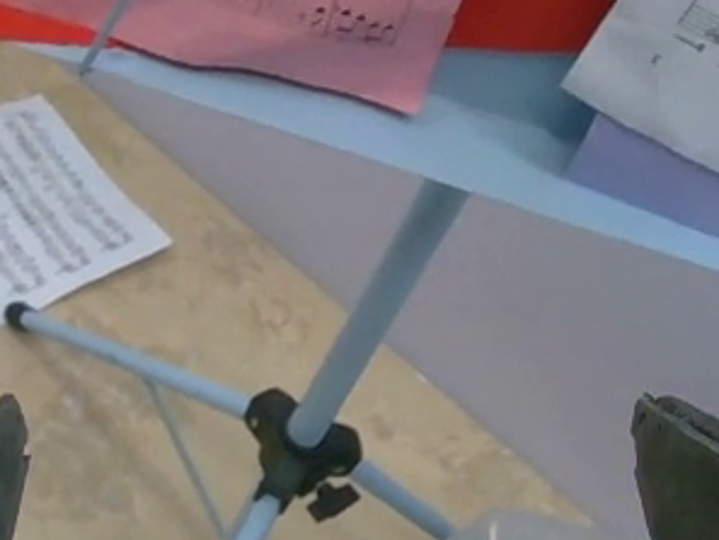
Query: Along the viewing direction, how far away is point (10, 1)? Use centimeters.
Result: That's 31.3 centimeters.
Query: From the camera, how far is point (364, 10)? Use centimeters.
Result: Somewhere near 29.7 centimeters.
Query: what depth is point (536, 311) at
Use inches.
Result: Looks like 31.6 inches.
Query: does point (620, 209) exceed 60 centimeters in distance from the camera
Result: no
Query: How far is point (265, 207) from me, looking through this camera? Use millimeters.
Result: The depth is 920 millimeters.
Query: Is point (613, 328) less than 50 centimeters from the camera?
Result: no
